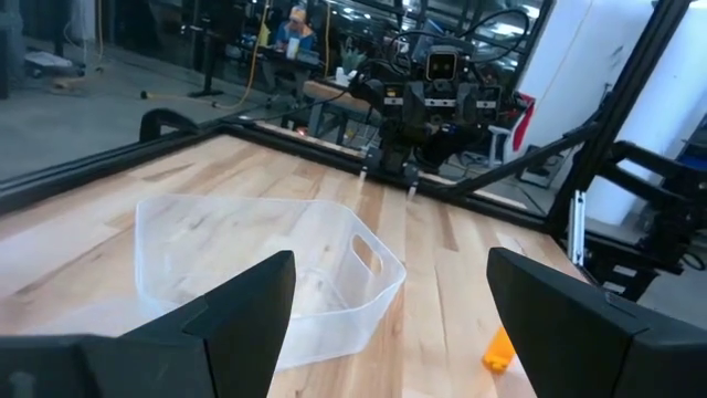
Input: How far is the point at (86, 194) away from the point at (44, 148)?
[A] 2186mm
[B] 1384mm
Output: [A] 2186mm
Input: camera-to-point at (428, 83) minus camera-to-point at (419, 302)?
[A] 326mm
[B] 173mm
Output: [B] 173mm
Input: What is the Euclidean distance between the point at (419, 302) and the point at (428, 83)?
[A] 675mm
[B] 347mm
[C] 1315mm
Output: [B] 347mm
